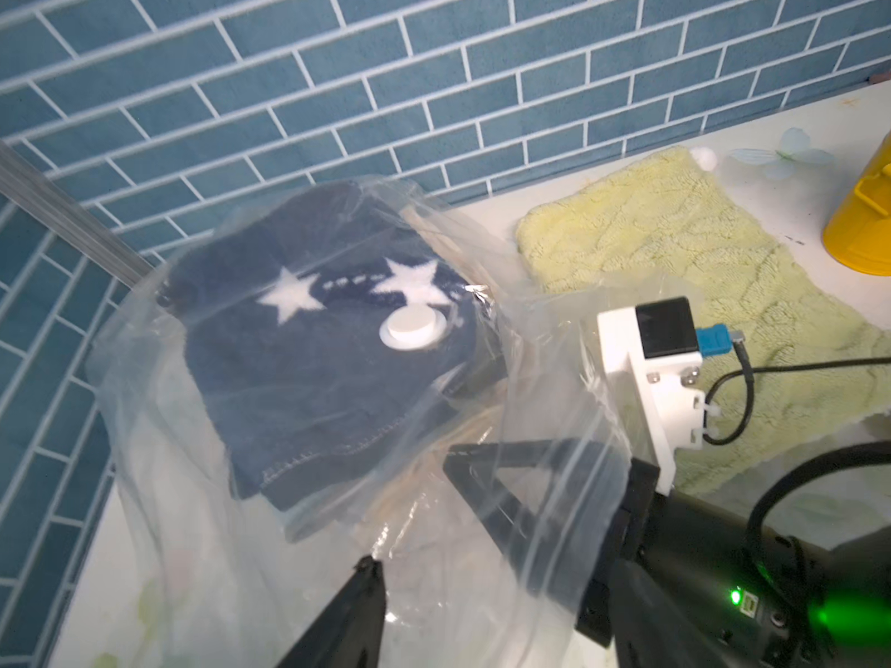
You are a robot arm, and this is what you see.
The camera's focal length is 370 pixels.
Estimate the camera's range to the round white valve cap at (413, 328). In cm, please. Answer in JSON. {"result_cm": 30.4}
Would lining up on the round white valve cap at (413, 328) mean heading right? Answer in JSON. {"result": false}
